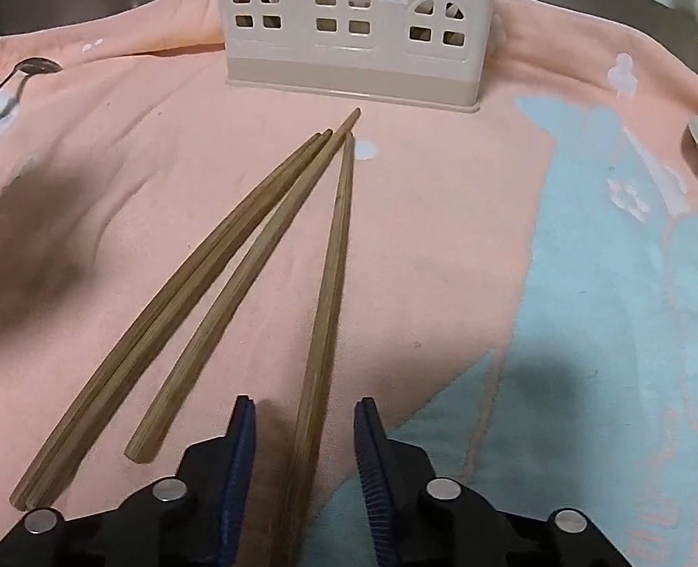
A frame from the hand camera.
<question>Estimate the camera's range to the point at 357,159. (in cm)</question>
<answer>The camera is 23 cm from the point at 357,159.</answer>
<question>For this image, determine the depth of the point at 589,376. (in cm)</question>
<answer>15 cm, roughly.</answer>
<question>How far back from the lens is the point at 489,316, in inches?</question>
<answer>It's about 7 in away.</answer>
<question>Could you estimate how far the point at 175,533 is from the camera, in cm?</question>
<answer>About 6 cm.</answer>
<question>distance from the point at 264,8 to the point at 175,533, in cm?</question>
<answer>About 30 cm.</answer>
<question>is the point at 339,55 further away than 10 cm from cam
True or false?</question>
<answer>true</answer>
